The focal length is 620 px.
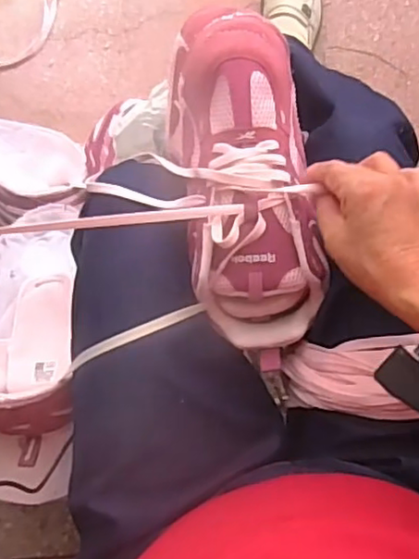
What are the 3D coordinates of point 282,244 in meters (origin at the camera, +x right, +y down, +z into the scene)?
(0.056, -0.027, 0.463)

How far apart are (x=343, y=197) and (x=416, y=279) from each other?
72mm

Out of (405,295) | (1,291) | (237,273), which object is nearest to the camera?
(405,295)

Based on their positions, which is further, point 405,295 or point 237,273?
point 237,273

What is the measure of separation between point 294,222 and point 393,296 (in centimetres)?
11.2

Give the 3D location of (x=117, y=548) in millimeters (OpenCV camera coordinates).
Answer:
(-66, 195, 475)

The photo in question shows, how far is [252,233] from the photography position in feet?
1.476

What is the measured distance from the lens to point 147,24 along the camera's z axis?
942 millimetres

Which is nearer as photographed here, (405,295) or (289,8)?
(405,295)

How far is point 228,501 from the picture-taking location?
426 millimetres

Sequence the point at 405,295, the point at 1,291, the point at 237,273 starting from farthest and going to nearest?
1. the point at 1,291
2. the point at 237,273
3. the point at 405,295

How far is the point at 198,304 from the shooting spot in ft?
1.653

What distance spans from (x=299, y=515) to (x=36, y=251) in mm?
462

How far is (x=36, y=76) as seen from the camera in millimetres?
958

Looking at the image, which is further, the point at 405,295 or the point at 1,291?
the point at 1,291

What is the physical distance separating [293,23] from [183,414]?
23.14 inches

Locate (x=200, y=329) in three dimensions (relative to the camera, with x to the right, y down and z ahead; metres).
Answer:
(-0.007, 0.039, 0.493)

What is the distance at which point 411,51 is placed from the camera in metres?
0.895

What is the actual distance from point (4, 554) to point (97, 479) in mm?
604

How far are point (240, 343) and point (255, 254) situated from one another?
0.258 feet

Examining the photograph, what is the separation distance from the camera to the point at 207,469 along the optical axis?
0.482 metres

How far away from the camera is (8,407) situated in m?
0.583

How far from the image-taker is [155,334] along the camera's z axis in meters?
0.491
